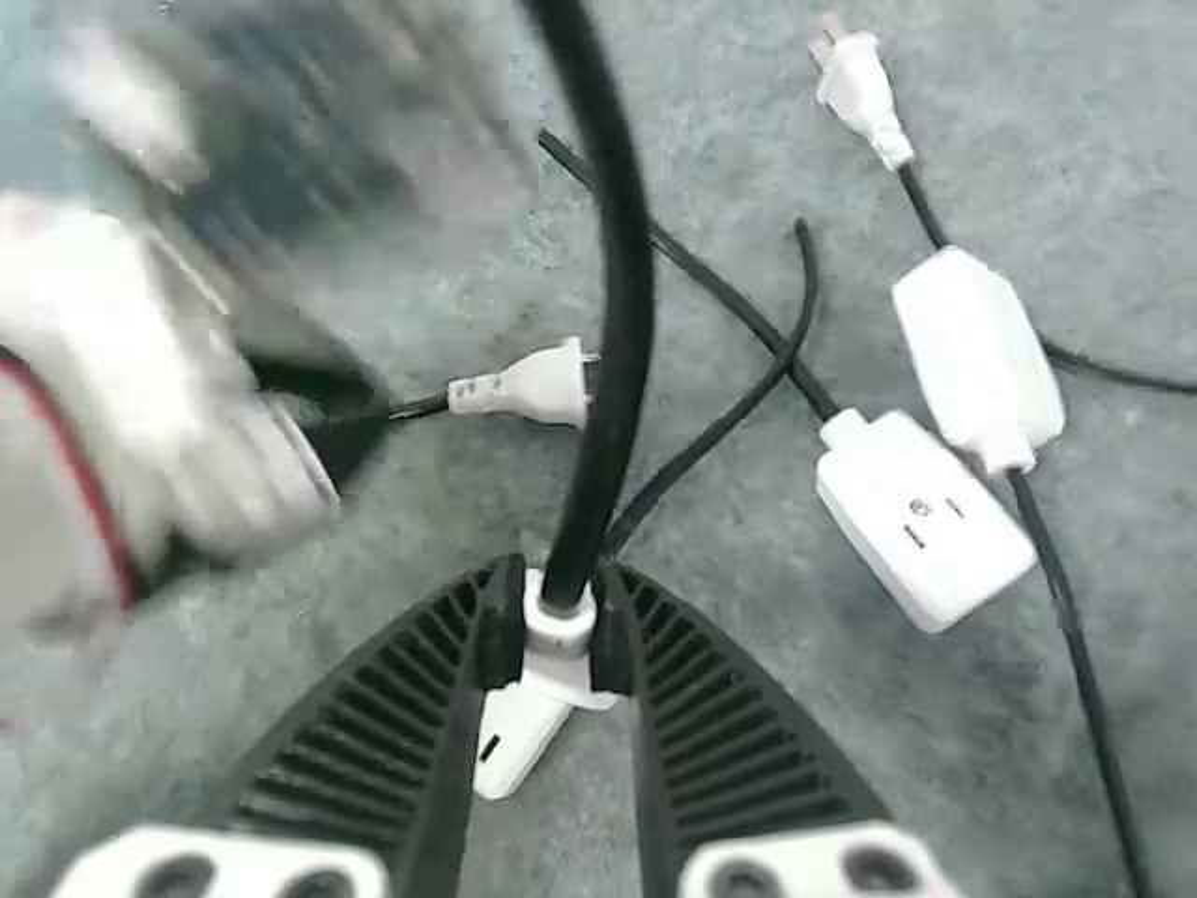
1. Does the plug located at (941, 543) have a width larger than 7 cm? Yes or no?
no
